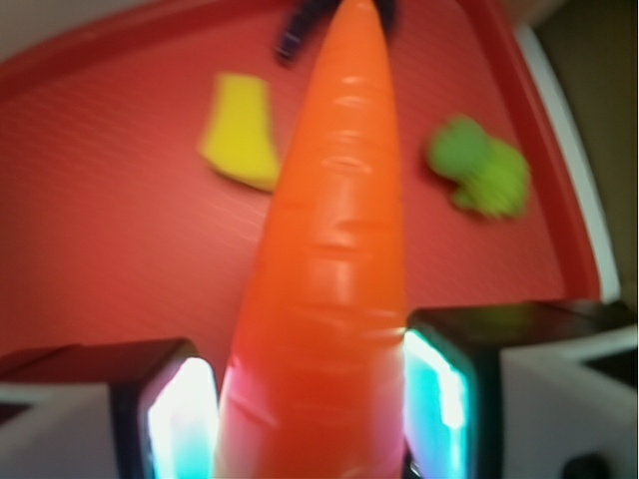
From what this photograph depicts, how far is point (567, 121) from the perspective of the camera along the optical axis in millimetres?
222

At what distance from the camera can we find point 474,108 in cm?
21.1

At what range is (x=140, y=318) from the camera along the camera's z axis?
0.191 metres

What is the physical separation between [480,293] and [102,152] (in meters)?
0.252

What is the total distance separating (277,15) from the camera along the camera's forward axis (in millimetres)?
197

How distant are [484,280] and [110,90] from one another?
0.263 metres

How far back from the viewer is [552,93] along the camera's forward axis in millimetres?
221

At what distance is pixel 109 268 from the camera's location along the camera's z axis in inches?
7.45

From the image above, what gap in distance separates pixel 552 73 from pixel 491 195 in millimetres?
122

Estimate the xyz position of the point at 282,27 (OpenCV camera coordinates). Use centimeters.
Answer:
(-1.3, -13.4, 19.7)

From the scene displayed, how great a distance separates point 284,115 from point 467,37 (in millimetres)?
138

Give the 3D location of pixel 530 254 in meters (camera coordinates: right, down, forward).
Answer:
(0.154, 0.007, 0.216)

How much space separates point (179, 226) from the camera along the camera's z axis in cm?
19.3

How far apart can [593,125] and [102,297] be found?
344 millimetres

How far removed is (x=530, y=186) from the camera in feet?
0.704

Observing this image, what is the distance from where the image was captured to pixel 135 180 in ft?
0.625

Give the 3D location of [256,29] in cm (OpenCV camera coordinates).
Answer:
(-2.9, -13.2, 19.6)
